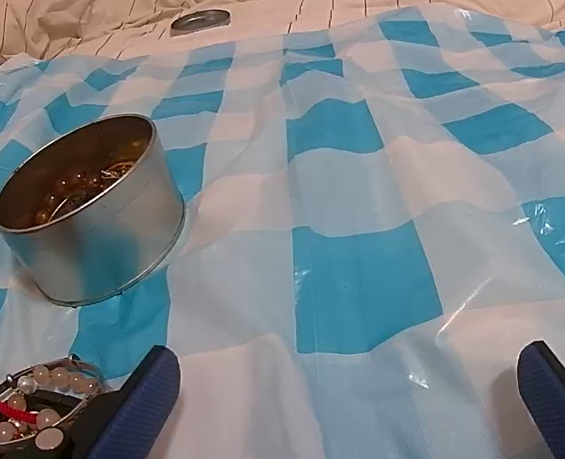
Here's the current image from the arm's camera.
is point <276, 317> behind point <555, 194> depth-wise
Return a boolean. False
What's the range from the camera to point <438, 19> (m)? That's 0.417 m.
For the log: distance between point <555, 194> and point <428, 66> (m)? Close to 0.223 m.
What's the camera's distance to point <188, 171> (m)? Its depth is about 0.247 m.
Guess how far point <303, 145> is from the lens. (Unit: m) Close to 0.230 m.
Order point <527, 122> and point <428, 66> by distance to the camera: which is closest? The closer one is point <527, 122>.
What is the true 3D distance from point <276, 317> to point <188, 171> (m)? I'd say 0.132 m.
